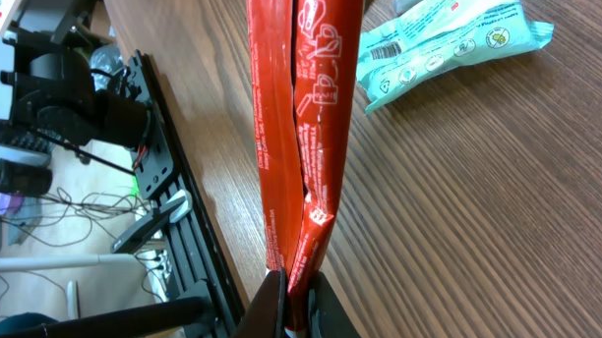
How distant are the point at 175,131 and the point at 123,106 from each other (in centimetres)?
7.0

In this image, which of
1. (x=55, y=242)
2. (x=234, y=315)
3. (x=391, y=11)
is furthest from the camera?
(x=55, y=242)

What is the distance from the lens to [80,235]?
2.13m

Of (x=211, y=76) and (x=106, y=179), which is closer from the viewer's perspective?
(x=211, y=76)

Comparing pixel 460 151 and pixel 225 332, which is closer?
pixel 460 151

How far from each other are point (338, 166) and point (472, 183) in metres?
0.18

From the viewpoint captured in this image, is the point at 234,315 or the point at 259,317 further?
the point at 234,315

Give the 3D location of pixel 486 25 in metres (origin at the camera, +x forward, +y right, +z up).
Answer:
(0.197, 0.115, 0.089)

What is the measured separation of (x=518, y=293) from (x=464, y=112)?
0.407ft

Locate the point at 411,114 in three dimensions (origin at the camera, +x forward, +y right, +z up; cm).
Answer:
(25.2, 8.7, 4.3)

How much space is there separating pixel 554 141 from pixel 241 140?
27.1 cm

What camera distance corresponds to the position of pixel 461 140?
0.23 meters

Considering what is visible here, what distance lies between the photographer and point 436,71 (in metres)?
0.22

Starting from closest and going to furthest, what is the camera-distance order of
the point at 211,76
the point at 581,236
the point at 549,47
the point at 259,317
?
the point at 259,317 < the point at 581,236 < the point at 549,47 < the point at 211,76

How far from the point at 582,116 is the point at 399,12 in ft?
0.49

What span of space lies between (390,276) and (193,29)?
1.323 ft

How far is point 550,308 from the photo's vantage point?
18.7 centimetres

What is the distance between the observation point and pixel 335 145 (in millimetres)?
71

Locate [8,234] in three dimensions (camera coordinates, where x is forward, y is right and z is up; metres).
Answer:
(2.873, -2.690, -0.601)

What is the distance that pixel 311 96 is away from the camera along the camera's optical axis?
0.222 feet

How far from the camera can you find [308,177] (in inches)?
2.99

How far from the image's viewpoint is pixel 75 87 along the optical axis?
1.007ft

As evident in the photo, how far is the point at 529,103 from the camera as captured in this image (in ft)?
0.69
